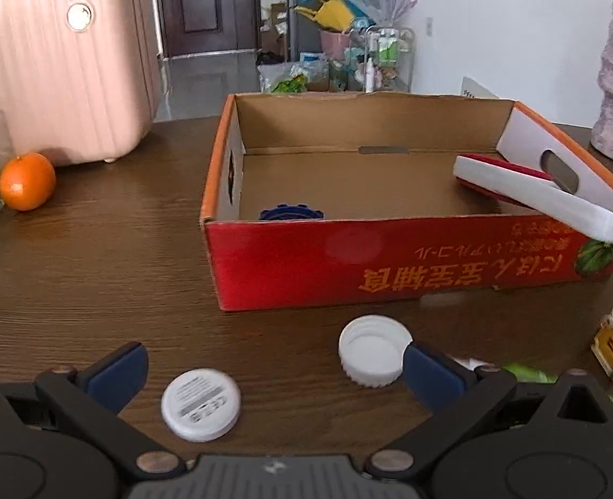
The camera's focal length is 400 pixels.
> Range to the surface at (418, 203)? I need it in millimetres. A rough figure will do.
356 mm
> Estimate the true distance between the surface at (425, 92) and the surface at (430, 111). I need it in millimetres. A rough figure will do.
1522 mm
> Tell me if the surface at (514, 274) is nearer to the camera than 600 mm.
yep
